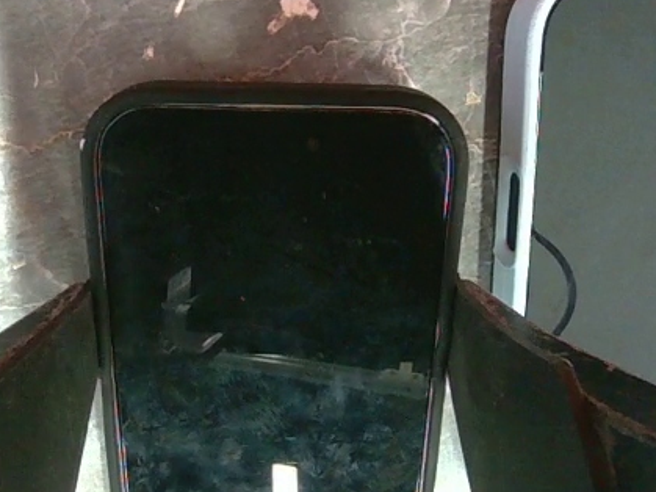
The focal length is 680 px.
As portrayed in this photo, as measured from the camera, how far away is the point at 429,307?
14.4cm

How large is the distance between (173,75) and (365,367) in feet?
0.242

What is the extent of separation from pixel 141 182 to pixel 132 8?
35mm

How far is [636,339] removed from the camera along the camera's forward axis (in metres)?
0.182

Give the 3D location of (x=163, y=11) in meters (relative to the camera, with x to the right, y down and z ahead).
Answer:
(-0.033, -0.047, 0.131)

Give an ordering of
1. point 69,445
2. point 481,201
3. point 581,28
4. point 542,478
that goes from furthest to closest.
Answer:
1. point 481,201
2. point 581,28
3. point 69,445
4. point 542,478

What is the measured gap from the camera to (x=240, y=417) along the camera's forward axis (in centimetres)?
15.0

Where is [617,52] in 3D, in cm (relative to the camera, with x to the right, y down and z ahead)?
(6.2, -4.2, 14.8)

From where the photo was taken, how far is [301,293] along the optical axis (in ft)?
0.460

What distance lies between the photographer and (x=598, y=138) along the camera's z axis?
0.155 metres

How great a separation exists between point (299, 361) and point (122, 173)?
54 millimetres

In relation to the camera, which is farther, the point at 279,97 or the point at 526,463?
the point at 279,97

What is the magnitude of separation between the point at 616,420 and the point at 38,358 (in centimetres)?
8.1

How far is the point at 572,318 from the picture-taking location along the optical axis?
6.78 inches

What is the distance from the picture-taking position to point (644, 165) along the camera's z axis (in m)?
0.161

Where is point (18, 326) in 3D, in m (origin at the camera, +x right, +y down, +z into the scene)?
(-0.052, 0.013, 0.110)

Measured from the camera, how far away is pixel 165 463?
153mm

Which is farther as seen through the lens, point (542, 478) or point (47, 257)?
point (47, 257)

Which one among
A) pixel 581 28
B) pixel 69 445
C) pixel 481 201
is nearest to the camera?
pixel 69 445

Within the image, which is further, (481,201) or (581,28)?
(481,201)

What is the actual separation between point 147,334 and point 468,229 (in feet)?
0.266

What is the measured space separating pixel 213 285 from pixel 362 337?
33 mm

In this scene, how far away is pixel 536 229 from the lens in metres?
0.159
